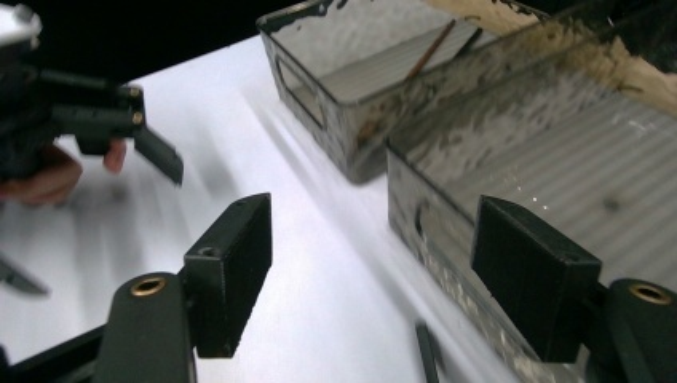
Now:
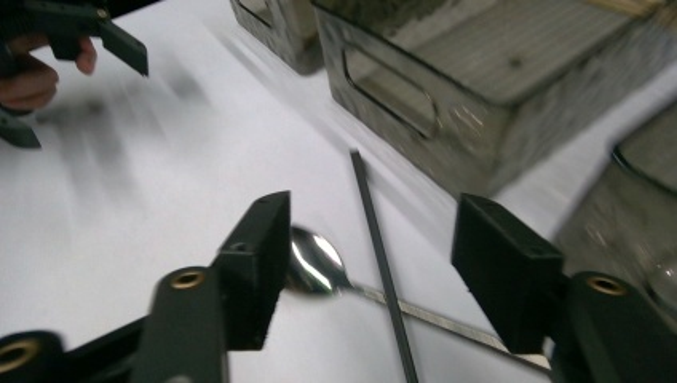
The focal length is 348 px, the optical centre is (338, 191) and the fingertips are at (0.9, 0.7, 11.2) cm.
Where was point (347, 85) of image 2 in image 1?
[415, 233]
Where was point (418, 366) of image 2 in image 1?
out of view
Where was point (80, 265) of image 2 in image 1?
out of view
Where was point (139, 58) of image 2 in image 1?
[175, 170]
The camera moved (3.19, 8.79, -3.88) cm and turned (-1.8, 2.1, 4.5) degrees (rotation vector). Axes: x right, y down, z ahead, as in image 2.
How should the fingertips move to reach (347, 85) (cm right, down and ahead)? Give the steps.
Match in image 1: (415, 233)
Lens distortion: small
With the camera's turn undone = (415, 233) rotated by (1.8, -2.1, -4.5) degrees = (404, 216)
Shift in y = 216 - 85 = 131 px
Pixels from centre = 216 - 191 = 25 px
Depth = (focal length × move down - pixels from centre × move ahead) / shift = (348 × 8.79 - 25 × (-3.88)) / 131 = (3058.92 - (-97)) / 131 = 3155.92 / 131 = 24.1 cm
Right of the camera = (x - centre x) × depth / focal length = (347 - 338) × 24.1 / 348 = 0.6 cm
Down from the camera = (y - centre y) × depth / focal length = (85 - 191) × 24.1 / 348 = -7.3 cm
From the fingertips = (right, down, depth) - fingertips = (0.6, -7.3, 24.1) - (0.9, 0.7, 11.2) = (-0.3, -8.0, 12.9) cm
Would the fingertips close on that exact spot? no
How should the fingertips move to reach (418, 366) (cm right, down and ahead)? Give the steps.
Match in image 1: out of view, so can't triangulate
Depth ≈ 15.6 cm
Right of the camera = (x - centre x) × depth / focal length = (418 - 338) × 15.6 / 348 = 3.6 cm
Down from the camera = (y - centre y) × depth / focal length = (366 - 191) × 15.6 / 348 = 7.8 cm
From the fingertips = (right, down, depth) - fingertips = (3.6, 7.8, 15.6) - (0.9, 0.7, 11.2) = (2.7, 7.1, 4.4) cm
Would the fingertips close on that exact spot? no
